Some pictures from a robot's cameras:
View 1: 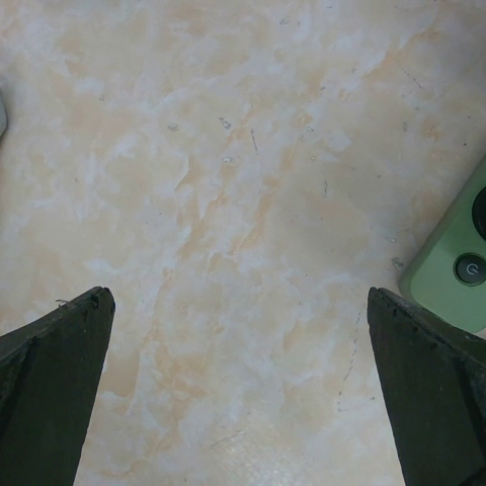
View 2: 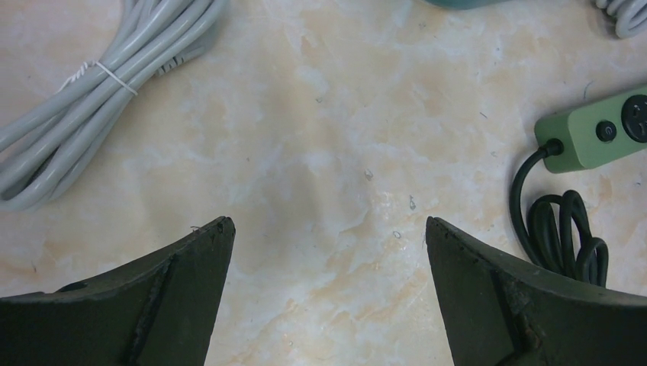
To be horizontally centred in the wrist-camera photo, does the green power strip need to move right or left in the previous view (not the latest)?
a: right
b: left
b: left
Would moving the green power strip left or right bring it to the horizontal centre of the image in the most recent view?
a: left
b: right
a: left
